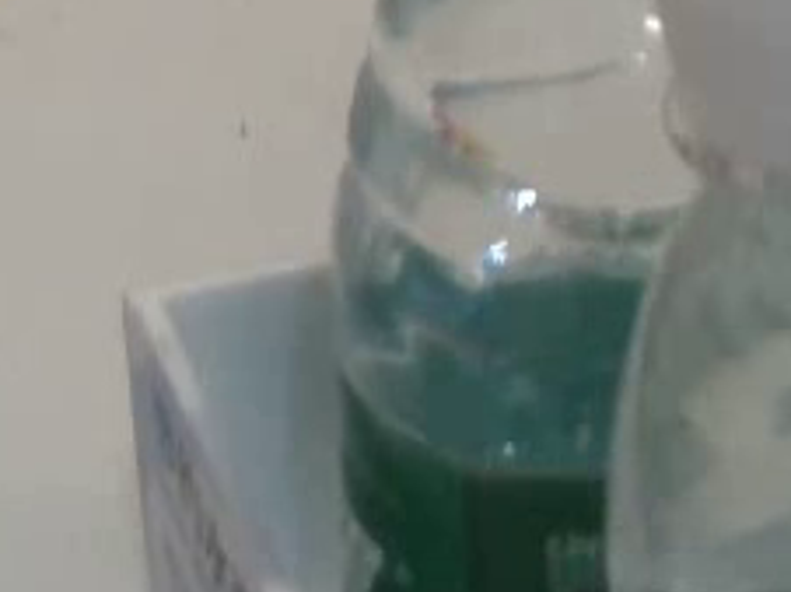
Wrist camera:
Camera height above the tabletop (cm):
26
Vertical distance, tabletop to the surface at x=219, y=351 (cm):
7
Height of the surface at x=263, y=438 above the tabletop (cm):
5
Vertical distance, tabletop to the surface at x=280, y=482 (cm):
4
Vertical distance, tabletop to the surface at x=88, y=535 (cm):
0
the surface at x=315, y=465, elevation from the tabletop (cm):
5
